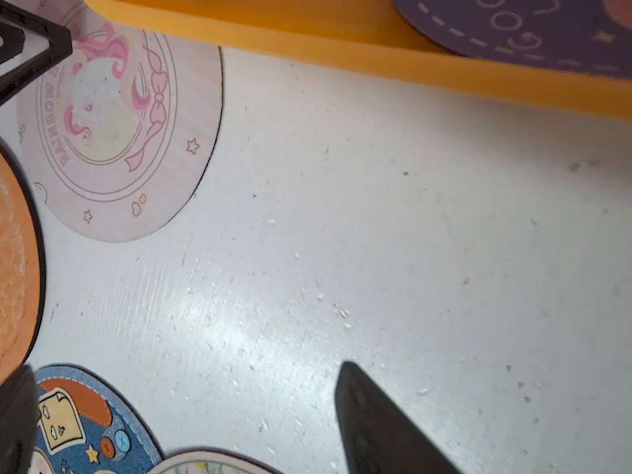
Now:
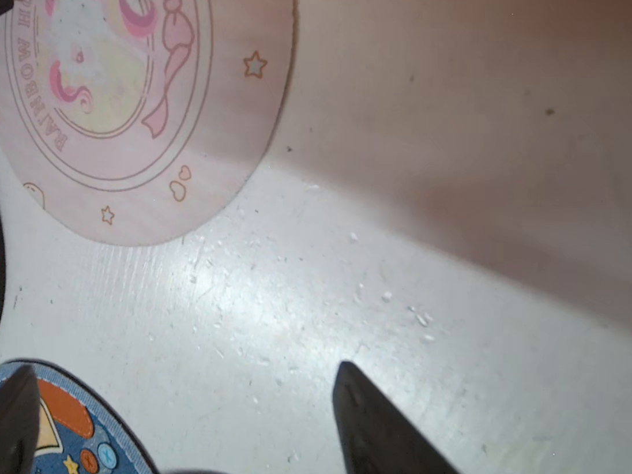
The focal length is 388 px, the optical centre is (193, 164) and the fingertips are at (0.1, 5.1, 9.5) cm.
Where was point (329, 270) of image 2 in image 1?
[283, 280]
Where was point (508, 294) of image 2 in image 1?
[393, 292]
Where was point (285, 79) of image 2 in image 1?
[207, 159]
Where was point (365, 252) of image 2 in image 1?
[305, 266]
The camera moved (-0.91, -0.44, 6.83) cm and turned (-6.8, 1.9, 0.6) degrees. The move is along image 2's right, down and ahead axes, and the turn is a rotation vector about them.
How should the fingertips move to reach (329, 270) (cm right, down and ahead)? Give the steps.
Match in image 1: (283, 280)
Lens distortion: small
With the camera's turn undone = (283, 280) rotated by (6.8, -1.9, -0.6) degrees = (268, 230)
Disparity in x = 268 − 329 = -61 px
Pixels from centre = 268 − 193 = 75 px
Depth = (focal length × move right − pixels from centre × move ahead) / disparity = (388 × (-0.91) − 75 × 6.83) / (-61) = (-353.08 − 512.25) / (-61) = -865.33 / (-61) = 14.2 cm
Right of the camera ≈ 5.0 cm
Down from the camera ≈ 3.6 cm
From the fingertips = (right, down, depth) − fingertips = (5.0, 3.6, 14.2) − (0.1, 5.1, 9.5) = (4.9, -1.5, 4.7) cm
Would closing now pinch that exact spot? no
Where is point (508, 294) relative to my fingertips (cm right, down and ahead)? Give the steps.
Match in image 1: (393, 292)
Lens distortion: small
With the camera's turn undone = (393, 292) rotated by (6.8, -1.9, -0.6) degrees = (372, 239)
Disparity in x = 372 − 508 = -136 px
Pixels from centre = 372 − 193 = 179 px
Depth = (focal length × move right − pixels from centre × move ahead) / disparity = (388 × (-0.91) − 179 × 6.83) / (-136) = (-353.08 − 1222.57) / (-136) = -1575.65 / (-136) = 11.6 cm
Right of the camera ≈ 9.5 cm
Down from the camera ≈ 3.6 cm
From the fingertips = (right, down, depth) − fingertips = (9.5, 3.6, 11.6) − (0.1, 5.1, 9.5) = (9.4, -1.5, 2.1) cm
Would closing now pinch that exact spot? no
